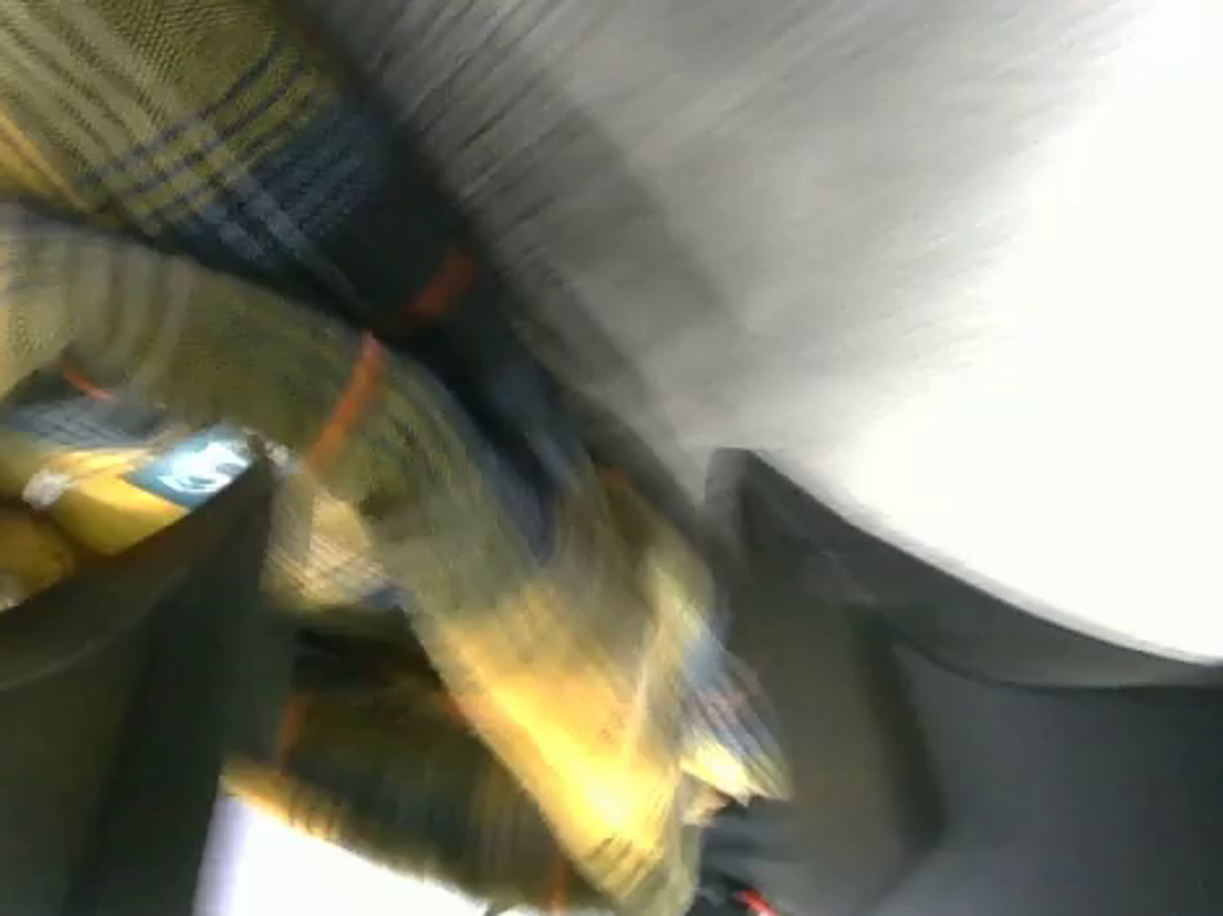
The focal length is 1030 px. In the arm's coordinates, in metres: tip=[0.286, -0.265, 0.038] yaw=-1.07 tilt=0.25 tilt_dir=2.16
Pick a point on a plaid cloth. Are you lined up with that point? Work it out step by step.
Plaid cloth: at (102, 225)
Where the gripper would land: (518, 458)
Offset right in the image ≈ -0.042 m
Offset up in the image ≈ 0.050 m
Image right, in the arm's axes = (cos(yaw), sin(yaw)) = (cos(-1.07), sin(-1.07)) = (0.480, -0.877)
Image up, in the arm's axes = (-sin(yaw), cos(yaw)) = (0.877, 0.480)
Move = offset right × image right + offset up × image up = -0.042 × (0.480, -0.877) + 0.050 × (0.877, 0.480) = (0.024, 0.061) m
Goal = tip + move = (0.286, -0.265) + (0.024, 0.061) = (0.310, -0.204) m
Length of the move = √(0.024² + 0.061²) = 0.066 m
Lined up (within 0.02 m)? 0.066 ≥ 0.02, so no
